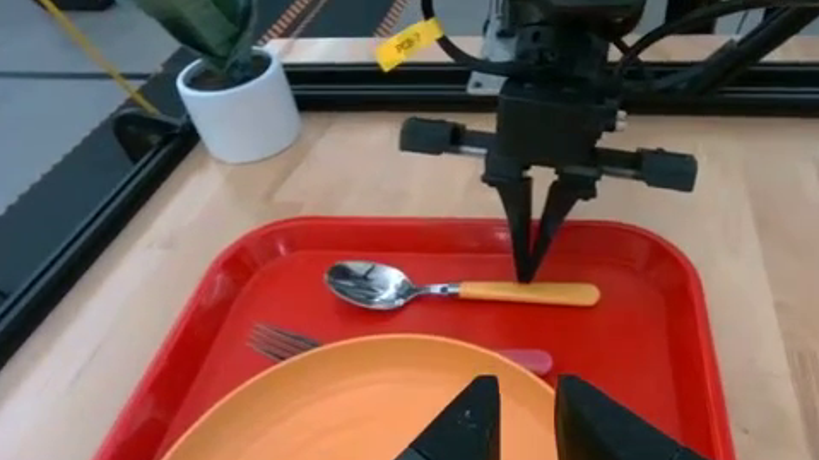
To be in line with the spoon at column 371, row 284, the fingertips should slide nine centimetres to the left.
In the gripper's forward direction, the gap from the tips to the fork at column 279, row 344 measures twenty-six centimetres.
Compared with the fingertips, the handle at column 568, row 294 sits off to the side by five centimetres to the right.
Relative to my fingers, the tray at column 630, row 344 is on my right.
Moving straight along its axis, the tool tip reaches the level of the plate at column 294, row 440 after eighteen centimetres.
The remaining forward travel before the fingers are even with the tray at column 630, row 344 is twenty-four centimetres.
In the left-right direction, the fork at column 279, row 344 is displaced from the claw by fifteen centimetres to the left.
